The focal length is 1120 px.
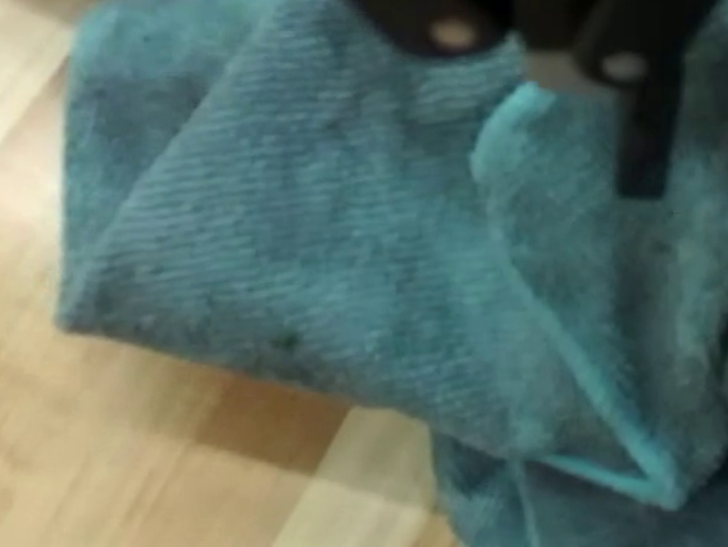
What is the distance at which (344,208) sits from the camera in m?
0.182

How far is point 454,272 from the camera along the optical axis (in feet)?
0.585

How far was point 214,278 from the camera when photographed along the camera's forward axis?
0.186 metres

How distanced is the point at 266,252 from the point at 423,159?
29 mm

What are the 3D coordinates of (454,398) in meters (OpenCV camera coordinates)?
(0.015, 0.020, 0.180)

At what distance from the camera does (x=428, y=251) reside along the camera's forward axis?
7.06 inches

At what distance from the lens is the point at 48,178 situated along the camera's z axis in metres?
0.251

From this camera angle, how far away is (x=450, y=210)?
0.582 ft

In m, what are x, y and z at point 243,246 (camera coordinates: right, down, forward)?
(-0.019, -0.004, 0.185)

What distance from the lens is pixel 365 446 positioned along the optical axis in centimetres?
23.2

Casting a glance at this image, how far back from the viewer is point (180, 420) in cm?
23.6

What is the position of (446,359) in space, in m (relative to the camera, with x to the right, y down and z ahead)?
(0.013, 0.014, 0.180)

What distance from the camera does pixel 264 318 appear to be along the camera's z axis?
0.185m
